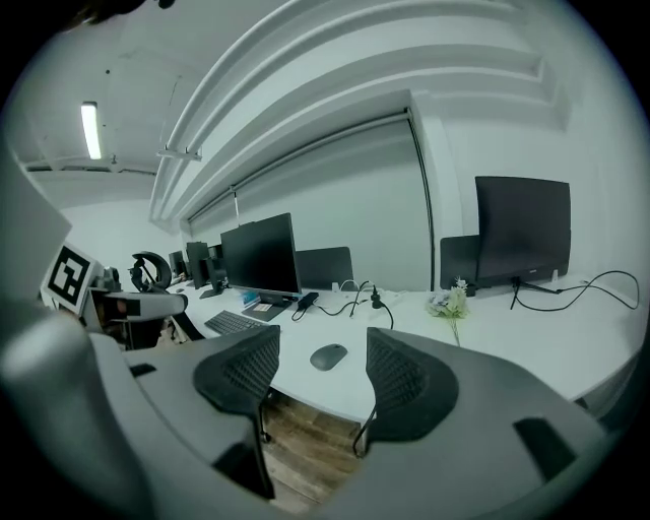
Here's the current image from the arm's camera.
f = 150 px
Which is at less depth: the surface at <406, 317> or the mouse at <329, 358>? Reply in plain English.
In the comparison between the surface at <406, 317> and the mouse at <329, 358>, the closer to the camera is the mouse at <329, 358>.

Which is at less depth: the surface at <202, 309> or the surface at <455, 264>? Reply in plain English.
In the comparison between the surface at <202, 309> and the surface at <455, 264>, the closer to the camera is the surface at <455, 264>.

Which is at less depth: the surface at <229, 128> or the surface at <462, 276>? Reply in plain English.
In the comparison between the surface at <229, 128> and the surface at <462, 276>, the closer to the camera is the surface at <462, 276>.

Which is at less depth: the surface at <334, 376> or the surface at <230, 266>? Reply in plain English.
In the comparison between the surface at <334, 376> and the surface at <230, 266>, the closer to the camera is the surface at <334, 376>.

From the surface at <462, 276>, how far is the mouse at <329, 358>? Reply in plain English.
The vector from the surface at <462, 276> to the mouse at <329, 358> has a length of 64.1 centimeters.

